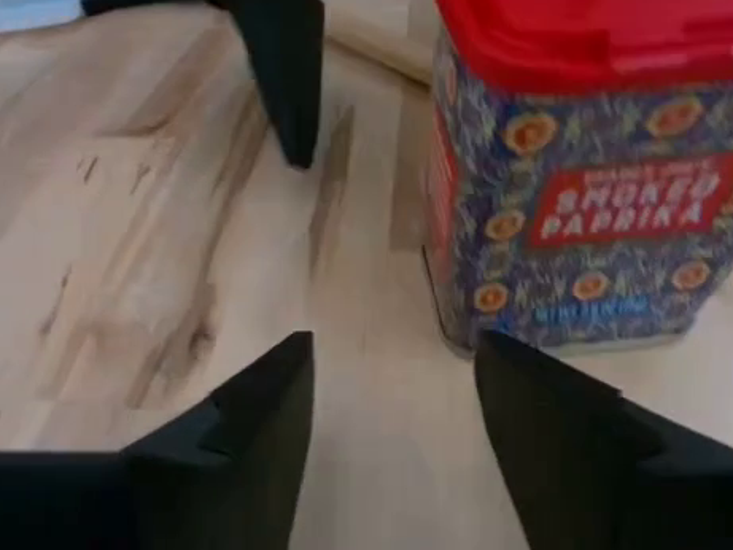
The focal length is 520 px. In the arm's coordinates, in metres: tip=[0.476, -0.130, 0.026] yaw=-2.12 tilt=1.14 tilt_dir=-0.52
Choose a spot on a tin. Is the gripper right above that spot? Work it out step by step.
Tin: pixel (601, 154)
Where the gripper would land: (383, 415)
Error right in the image ≈ 0.037 m
Error up in the image ≈ 0.011 m
Image right, in the arm's axes = (cos(yaw), sin(yaw)) = (cos(-2.12), sin(-2.12)) = (-0.522, -0.853)
Image up, in the arm's axes = (-sin(yaw), cos(yaw)) = (0.853, -0.522)
Move = error right × image right + error up × image up = 0.037 × (-0.522, -0.853) + 0.011 × (0.853, -0.522) = (-0.010, -0.037) m
Target = tip + move = (0.476, -0.130) + (-0.010, -0.037) = (0.466, -0.167) m
Distance to move = √((-0.010)² + (-0.037)²) = 0.038 m
Lined up (within 0.02 m)? 0.038 ≥ 0.02, so no
